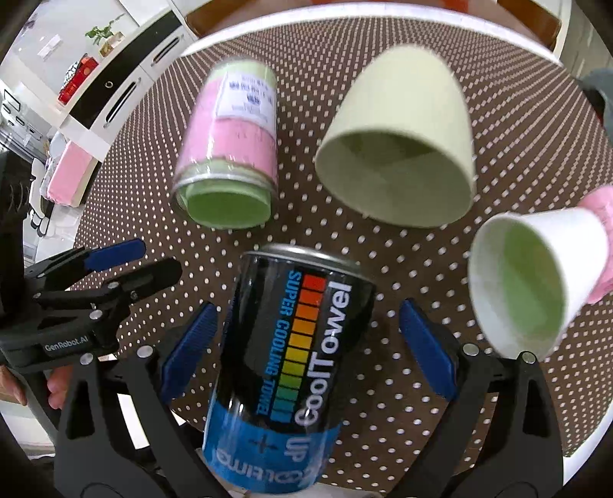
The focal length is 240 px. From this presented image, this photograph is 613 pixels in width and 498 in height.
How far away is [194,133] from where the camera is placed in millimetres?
123

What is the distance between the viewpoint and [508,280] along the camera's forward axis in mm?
92

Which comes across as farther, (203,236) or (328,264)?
(203,236)

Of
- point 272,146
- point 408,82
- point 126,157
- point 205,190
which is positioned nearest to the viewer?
point 408,82

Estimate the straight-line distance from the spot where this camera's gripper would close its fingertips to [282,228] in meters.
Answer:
0.05

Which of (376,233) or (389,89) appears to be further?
(376,233)

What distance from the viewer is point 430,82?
0.278ft

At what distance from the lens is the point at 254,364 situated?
78 mm

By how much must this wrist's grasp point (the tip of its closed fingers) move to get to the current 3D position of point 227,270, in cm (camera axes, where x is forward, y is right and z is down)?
(2.6, -5.7, -1.3)

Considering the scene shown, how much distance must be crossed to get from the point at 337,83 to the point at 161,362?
0.24 metres

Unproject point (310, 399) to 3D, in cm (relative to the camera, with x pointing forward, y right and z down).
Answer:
(7.4, 0.1, 6.1)

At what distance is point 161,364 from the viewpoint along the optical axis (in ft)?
0.20

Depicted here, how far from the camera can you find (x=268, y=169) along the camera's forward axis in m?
0.12

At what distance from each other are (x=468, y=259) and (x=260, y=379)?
0.13m

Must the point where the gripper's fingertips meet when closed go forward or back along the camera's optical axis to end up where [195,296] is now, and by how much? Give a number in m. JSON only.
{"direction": "forward", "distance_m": 0.026}

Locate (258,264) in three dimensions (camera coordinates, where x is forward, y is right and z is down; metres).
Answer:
(0.092, -0.020, 0.011)

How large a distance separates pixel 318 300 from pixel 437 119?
8.3 centimetres

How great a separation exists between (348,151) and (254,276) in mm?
75

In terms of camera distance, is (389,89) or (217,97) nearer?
(389,89)

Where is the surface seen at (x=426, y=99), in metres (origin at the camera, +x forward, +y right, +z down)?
(0.079, 0.050, -0.058)

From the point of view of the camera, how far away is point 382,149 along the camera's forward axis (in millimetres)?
125

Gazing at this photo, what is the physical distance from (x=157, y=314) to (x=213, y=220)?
0.330ft

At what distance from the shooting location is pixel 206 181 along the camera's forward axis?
0.11 metres

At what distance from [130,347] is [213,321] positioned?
5.69 inches

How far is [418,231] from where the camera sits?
130 mm

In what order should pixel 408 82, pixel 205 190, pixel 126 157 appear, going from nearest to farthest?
pixel 408 82, pixel 205 190, pixel 126 157

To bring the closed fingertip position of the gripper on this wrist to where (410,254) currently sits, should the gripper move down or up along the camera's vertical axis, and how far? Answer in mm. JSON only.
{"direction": "up", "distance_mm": 26}
